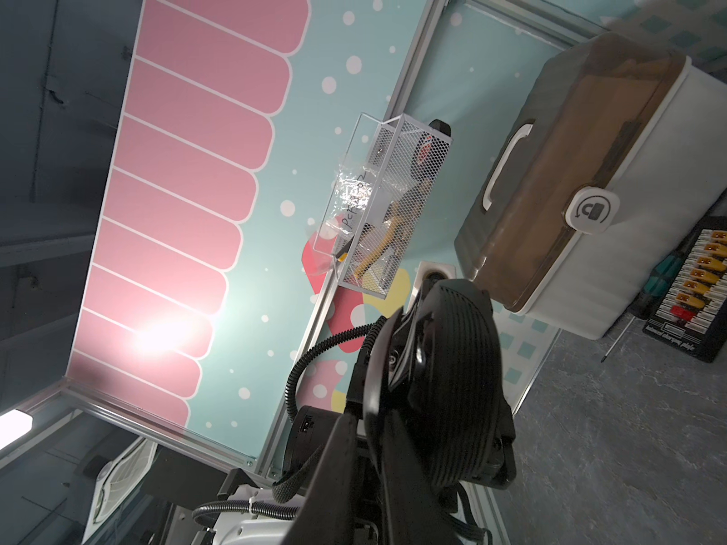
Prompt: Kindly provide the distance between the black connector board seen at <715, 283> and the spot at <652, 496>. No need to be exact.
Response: Between the black connector board seen at <715, 283> and the spot at <652, 496>, the distance is 22 cm.

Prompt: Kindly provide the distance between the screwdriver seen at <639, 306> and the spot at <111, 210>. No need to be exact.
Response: Between the screwdriver seen at <639, 306> and the spot at <111, 210>, the distance is 95 cm.

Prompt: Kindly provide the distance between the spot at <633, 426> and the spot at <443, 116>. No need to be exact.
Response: Between the spot at <633, 426> and the spot at <443, 116>, the distance is 51 cm.

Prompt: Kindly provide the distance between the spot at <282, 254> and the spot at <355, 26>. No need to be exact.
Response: Between the spot at <282, 254> and the spot at <355, 26>, the distance is 42 cm.

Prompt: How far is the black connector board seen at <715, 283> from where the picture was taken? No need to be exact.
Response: The camera is separated from the black connector board seen at <715, 283> by 31 cm.

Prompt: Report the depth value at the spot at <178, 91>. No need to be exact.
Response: The spot at <178, 91> has a depth from the camera of 59 cm.

